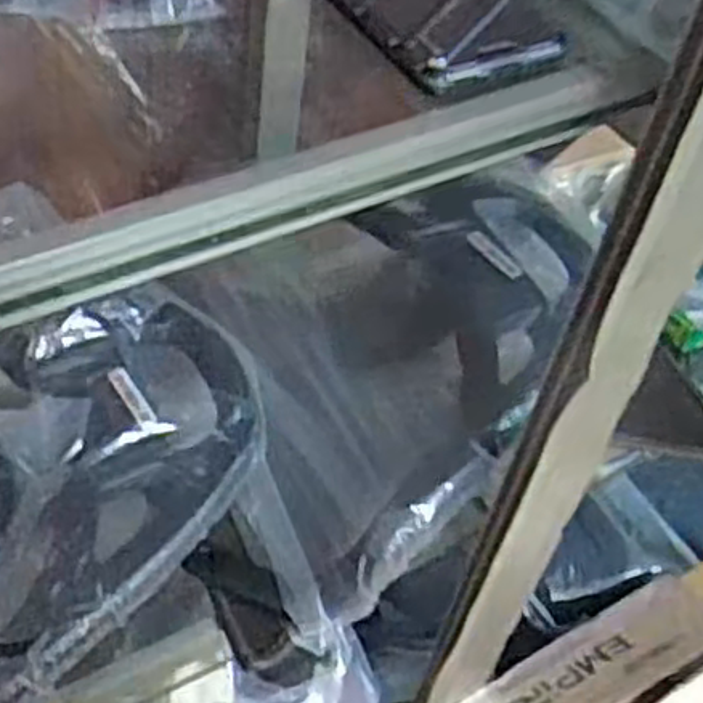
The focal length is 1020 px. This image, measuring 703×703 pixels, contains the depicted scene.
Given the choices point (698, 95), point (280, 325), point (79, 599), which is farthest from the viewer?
point (280, 325)

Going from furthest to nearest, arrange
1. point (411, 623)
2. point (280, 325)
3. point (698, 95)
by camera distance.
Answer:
point (411, 623), point (280, 325), point (698, 95)

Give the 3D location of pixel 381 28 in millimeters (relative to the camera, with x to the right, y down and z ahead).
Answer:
(13, -147, 469)

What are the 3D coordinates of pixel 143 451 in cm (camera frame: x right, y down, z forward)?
(-13.2, 6.4, 63.9)

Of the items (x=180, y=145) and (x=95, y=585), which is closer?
(x=95, y=585)

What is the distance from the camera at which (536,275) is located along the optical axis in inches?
30.31

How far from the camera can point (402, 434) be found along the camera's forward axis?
27.44 inches

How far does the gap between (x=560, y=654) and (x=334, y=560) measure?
35.7cm

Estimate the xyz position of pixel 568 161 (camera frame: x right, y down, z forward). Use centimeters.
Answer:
(18.8, -16.5, 90.7)

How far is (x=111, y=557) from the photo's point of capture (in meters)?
0.587

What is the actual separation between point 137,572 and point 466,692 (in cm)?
43.9

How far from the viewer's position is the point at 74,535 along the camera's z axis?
595mm

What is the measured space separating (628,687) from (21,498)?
57.8 centimetres

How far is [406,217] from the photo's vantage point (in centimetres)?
81.0

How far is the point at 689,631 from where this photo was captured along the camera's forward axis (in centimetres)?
96.9

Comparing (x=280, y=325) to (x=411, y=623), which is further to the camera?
(x=411, y=623)

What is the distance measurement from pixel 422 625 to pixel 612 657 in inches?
7.10

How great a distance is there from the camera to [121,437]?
2.089 feet

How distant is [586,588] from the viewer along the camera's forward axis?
1052mm

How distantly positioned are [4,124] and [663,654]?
0.733 meters

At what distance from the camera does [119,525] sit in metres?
0.604

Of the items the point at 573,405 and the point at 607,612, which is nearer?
the point at 573,405

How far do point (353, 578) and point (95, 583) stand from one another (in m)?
0.171
